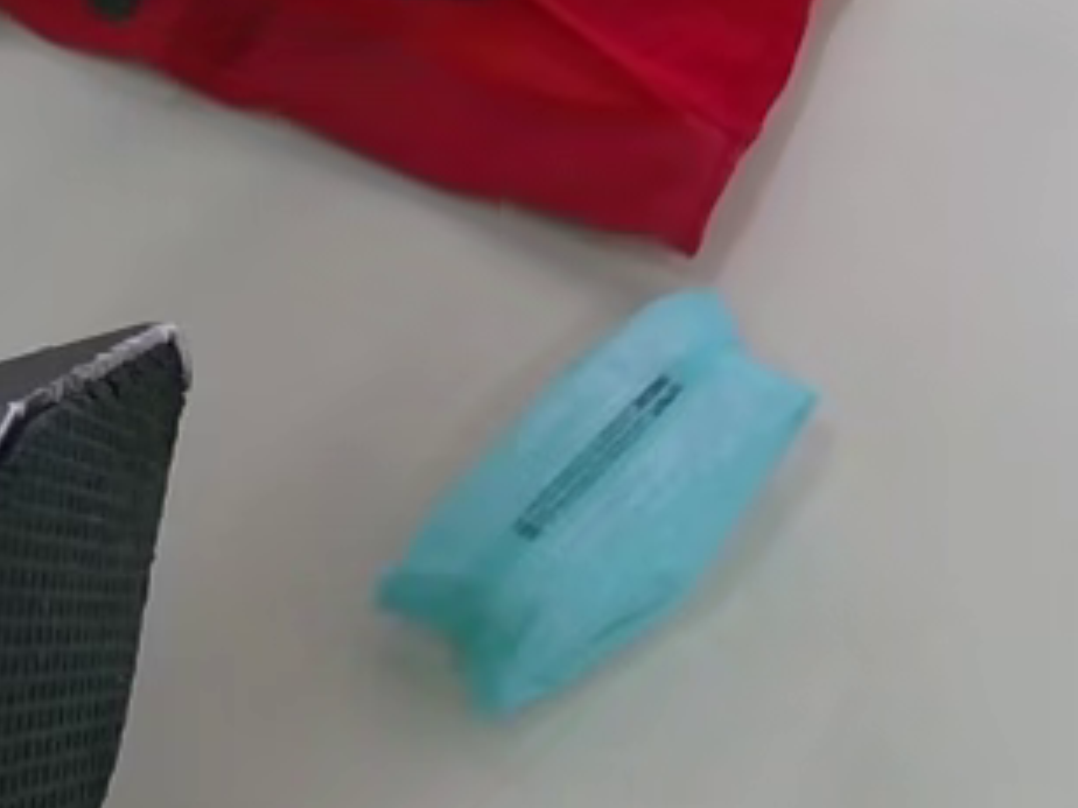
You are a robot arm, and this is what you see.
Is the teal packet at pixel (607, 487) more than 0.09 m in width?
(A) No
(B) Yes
A

